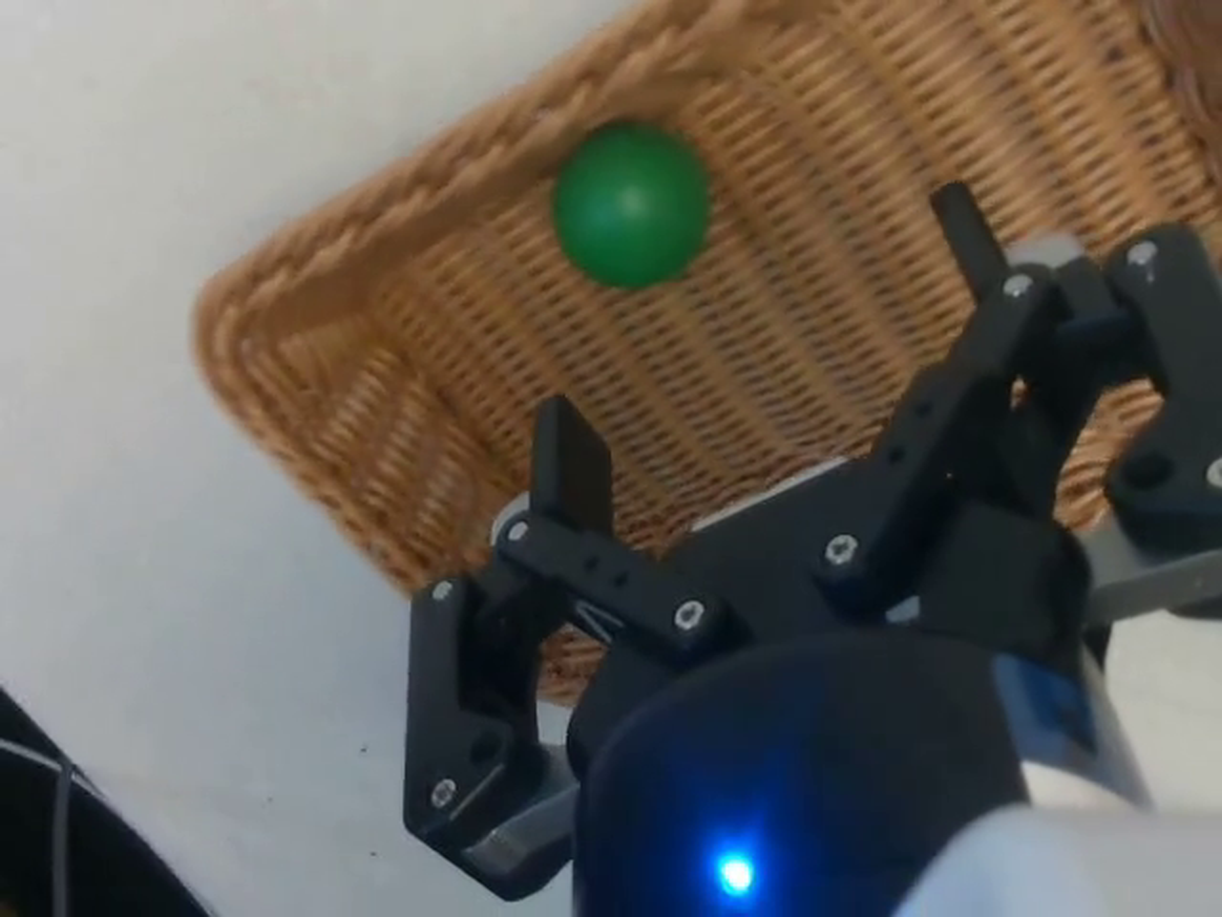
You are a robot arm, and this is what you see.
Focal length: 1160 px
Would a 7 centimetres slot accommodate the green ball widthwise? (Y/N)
Y
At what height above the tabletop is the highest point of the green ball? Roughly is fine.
approx. 6 centimetres
